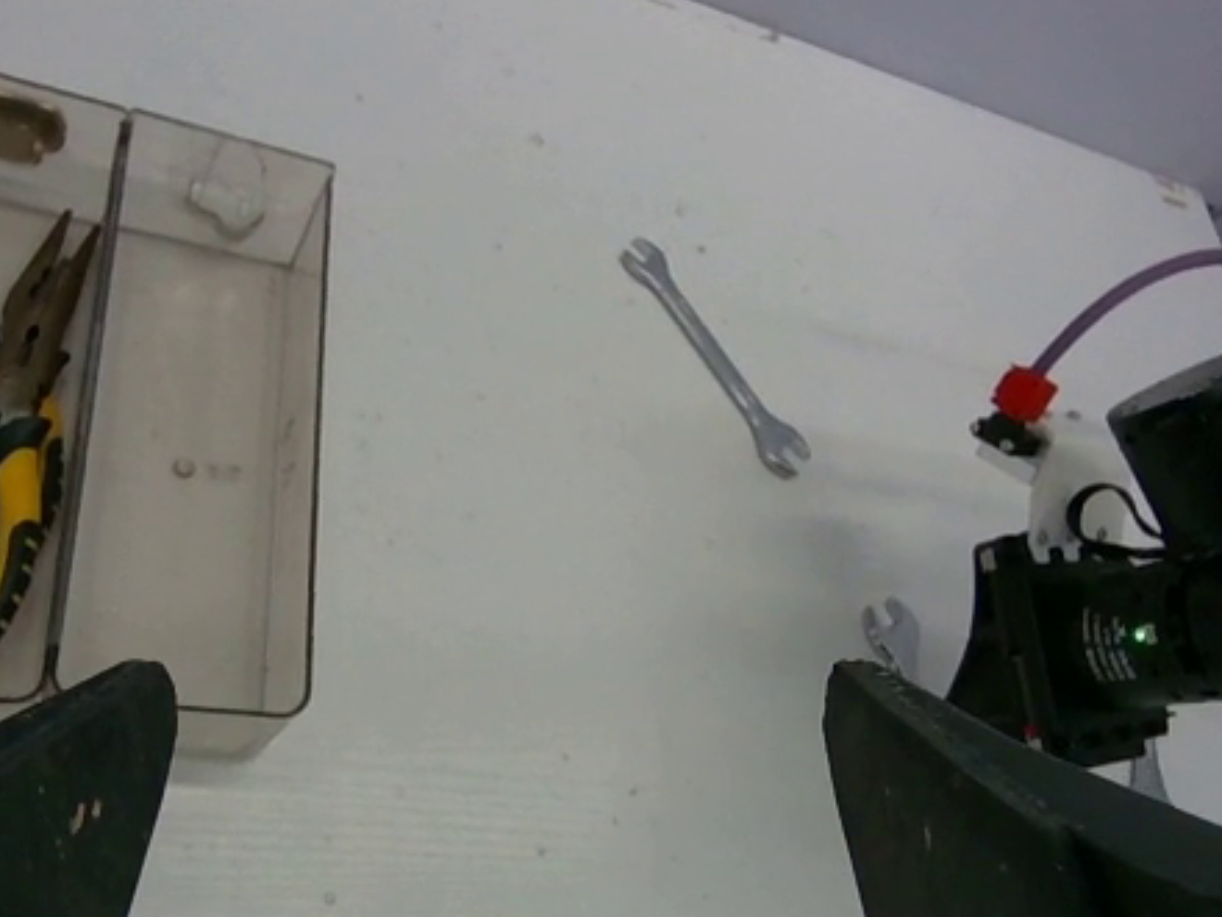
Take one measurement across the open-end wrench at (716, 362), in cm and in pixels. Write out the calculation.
Physical span ≈ 14.4 cm
Opposite edges: (629, 247), (797, 469)
Apparent span = sqrt((797 - 629)^2 + (469 - 247)^2) = 278 px
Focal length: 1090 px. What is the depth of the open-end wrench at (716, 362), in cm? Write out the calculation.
Depth = focal length * physical span / apparent span = 1090 * 14.4 / 278 = 56.5 cm
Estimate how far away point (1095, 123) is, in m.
0.82
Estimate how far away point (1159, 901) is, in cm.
7.0
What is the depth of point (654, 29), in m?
0.65
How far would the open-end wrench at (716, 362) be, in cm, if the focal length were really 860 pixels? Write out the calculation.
Depth = focal length * physical span / apparent span = 860 * 14.4 / 278 = 44.5 cm
